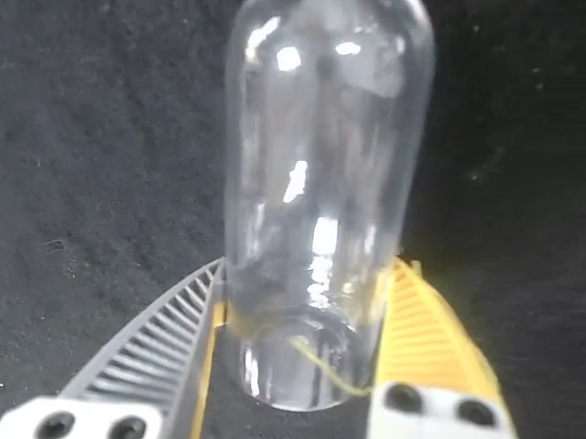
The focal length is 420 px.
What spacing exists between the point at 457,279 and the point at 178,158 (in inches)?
3.77

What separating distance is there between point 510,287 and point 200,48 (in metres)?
0.112

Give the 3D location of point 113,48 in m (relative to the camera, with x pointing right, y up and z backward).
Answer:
(-0.054, 0.053, -0.134)

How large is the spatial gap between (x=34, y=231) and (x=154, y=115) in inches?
3.45

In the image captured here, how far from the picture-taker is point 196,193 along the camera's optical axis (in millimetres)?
143

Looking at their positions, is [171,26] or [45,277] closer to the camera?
[171,26]

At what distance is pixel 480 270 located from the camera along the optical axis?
0.383ft

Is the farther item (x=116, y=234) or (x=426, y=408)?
(x=116, y=234)

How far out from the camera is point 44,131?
0.158 meters

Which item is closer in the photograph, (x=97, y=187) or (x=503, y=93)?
(x=503, y=93)

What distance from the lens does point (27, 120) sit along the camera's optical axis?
0.159 m

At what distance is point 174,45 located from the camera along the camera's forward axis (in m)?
0.126

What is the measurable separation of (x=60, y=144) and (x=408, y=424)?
0.149 metres

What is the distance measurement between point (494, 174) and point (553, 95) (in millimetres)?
22

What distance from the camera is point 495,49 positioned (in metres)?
0.098

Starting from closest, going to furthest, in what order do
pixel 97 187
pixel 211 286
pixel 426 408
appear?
pixel 426 408 → pixel 211 286 → pixel 97 187

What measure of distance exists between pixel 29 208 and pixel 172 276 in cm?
7.1

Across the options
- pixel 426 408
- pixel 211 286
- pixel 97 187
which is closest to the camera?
pixel 426 408

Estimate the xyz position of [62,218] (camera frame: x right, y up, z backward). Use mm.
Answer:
(-90, -2, -171)

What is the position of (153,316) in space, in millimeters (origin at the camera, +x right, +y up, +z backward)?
(-31, -25, -101)

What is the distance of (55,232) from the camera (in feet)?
0.577

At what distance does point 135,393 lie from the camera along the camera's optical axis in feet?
0.266

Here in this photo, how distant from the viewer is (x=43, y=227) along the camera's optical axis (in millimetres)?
177
